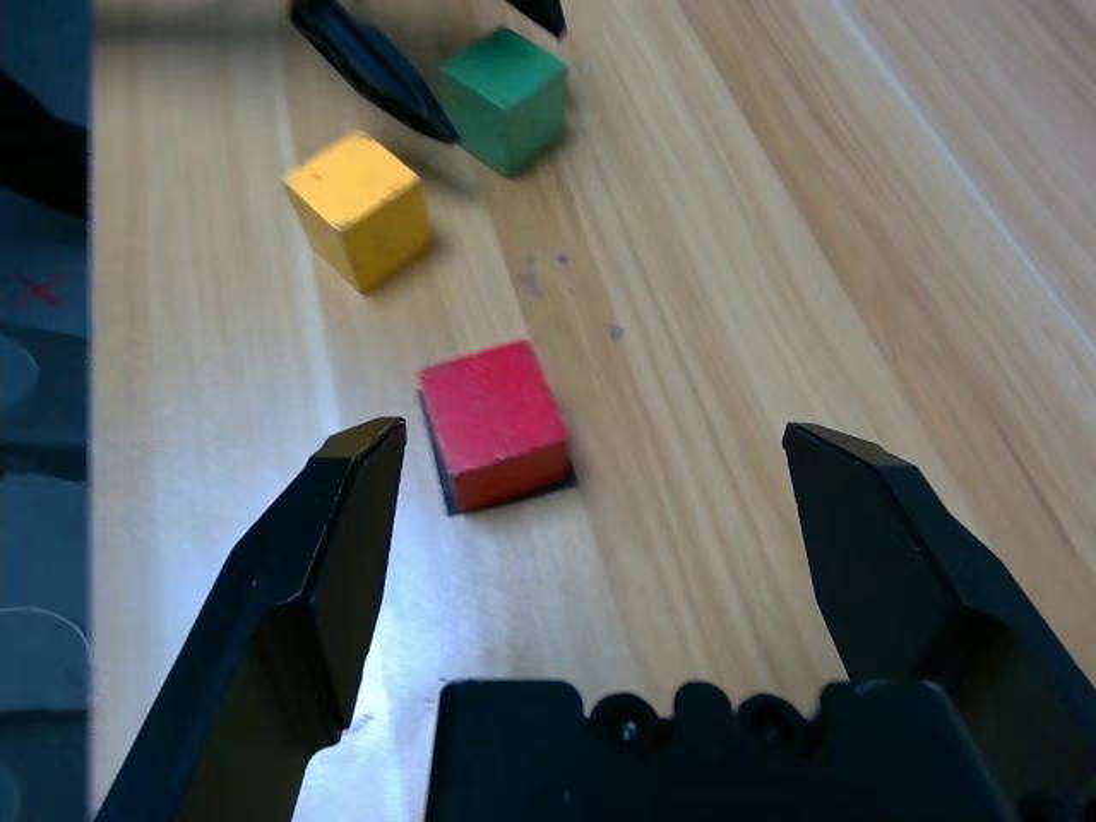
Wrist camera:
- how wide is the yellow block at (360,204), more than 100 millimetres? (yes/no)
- No
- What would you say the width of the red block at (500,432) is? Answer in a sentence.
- The width of the red block at (500,432) is 40 millimetres.
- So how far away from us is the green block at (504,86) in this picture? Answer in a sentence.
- The green block at (504,86) appears at a camera distance of 284 millimetres.
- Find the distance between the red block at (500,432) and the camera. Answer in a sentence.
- Relative to the camera, the red block at (500,432) sits at a depth of 217 millimetres.
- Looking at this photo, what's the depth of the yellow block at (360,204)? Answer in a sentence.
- The distance from the camera to the yellow block at (360,204) is 258 millimetres.
